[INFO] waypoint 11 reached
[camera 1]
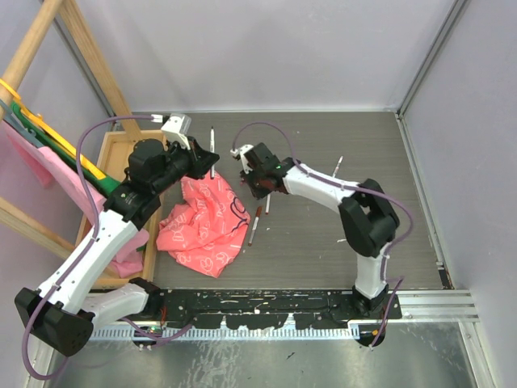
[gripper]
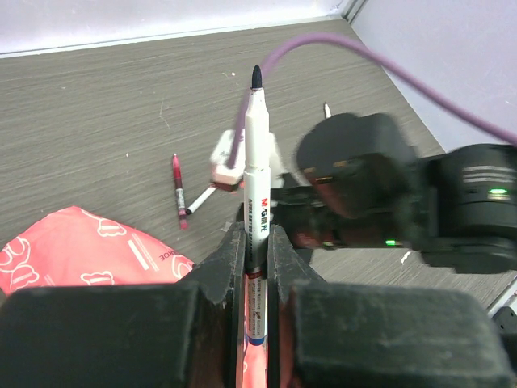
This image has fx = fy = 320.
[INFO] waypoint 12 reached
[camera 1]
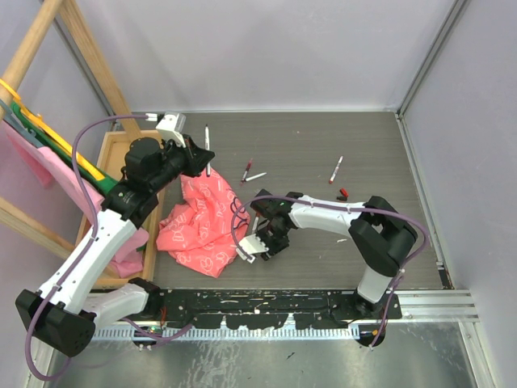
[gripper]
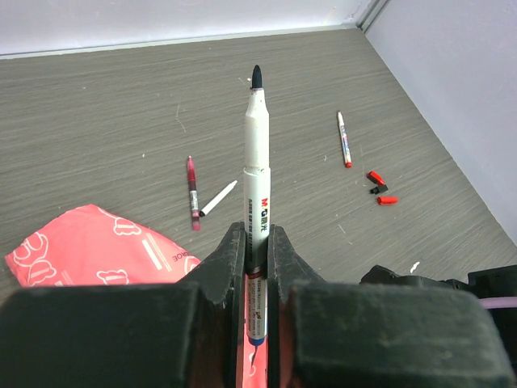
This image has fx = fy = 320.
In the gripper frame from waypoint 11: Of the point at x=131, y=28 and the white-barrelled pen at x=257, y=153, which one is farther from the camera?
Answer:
the point at x=131, y=28
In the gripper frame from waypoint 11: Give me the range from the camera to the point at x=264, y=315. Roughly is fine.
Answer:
152 mm
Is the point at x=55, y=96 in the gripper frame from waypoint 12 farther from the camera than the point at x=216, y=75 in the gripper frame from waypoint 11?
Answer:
no
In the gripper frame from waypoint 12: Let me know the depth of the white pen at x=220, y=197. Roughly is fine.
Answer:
476 mm
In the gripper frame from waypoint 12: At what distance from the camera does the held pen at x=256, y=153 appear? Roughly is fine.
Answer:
110 mm
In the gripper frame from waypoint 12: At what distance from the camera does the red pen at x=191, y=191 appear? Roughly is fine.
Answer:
465 mm
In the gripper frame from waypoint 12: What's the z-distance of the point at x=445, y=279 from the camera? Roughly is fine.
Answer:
562 mm
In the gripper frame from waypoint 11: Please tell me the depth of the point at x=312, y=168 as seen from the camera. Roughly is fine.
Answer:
202 mm
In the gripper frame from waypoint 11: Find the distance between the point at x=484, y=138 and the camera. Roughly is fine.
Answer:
674 mm
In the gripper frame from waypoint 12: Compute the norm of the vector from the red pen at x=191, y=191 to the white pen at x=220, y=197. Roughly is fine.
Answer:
42 mm
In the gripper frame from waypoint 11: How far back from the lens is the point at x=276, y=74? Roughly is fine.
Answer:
640 mm
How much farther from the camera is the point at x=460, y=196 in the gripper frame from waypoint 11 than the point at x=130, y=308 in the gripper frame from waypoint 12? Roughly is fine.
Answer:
171 mm
